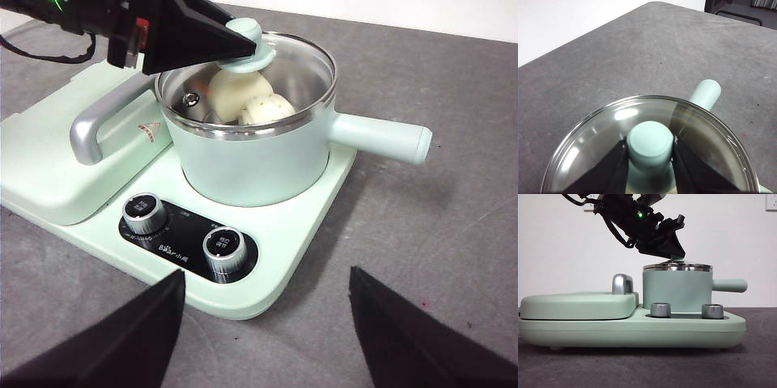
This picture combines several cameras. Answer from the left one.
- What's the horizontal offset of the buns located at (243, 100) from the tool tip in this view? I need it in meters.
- For the buns located at (243, 100): 0.021 meters to the left.
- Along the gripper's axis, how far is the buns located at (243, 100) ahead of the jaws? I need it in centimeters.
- 25.6 centimeters from the fingertips.
